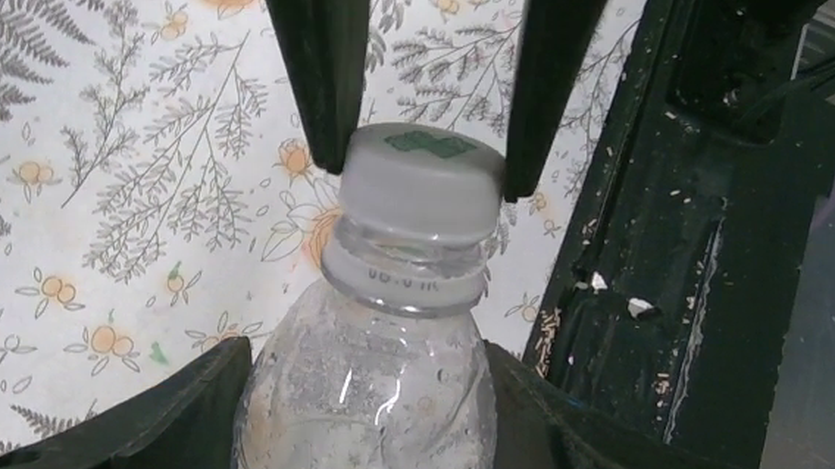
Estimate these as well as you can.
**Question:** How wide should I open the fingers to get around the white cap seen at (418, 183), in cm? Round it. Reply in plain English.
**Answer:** The width of the white cap seen at (418, 183) is 3 centimeters.

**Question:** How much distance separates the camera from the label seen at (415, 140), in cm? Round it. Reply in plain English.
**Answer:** The distance between the lens and the label seen at (415, 140) is 10 centimeters.

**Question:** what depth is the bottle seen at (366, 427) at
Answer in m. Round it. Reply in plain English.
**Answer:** In this image, the depth of the bottle seen at (366, 427) is roughly 0.11 meters.

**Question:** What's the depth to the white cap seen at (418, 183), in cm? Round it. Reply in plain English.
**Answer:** The white cap seen at (418, 183) appears at a camera distance of 9 centimeters.

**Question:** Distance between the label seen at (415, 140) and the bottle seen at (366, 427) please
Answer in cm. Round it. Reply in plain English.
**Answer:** The direct distance between the label seen at (415, 140) and the bottle seen at (366, 427) works out to 5 centimeters.

